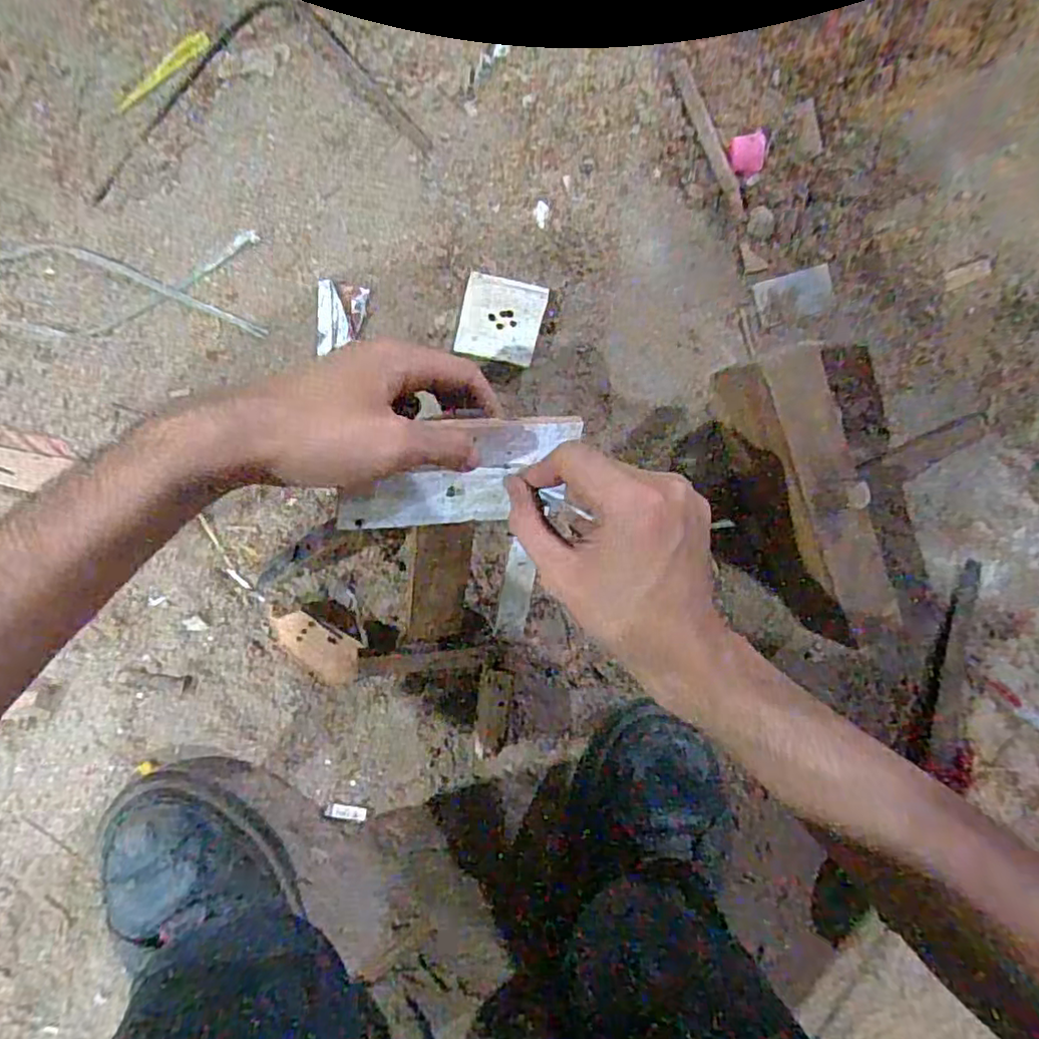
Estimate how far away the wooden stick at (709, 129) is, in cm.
42.2
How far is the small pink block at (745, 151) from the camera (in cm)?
42.4
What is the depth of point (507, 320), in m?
0.411
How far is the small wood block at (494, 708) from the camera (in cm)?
44.1
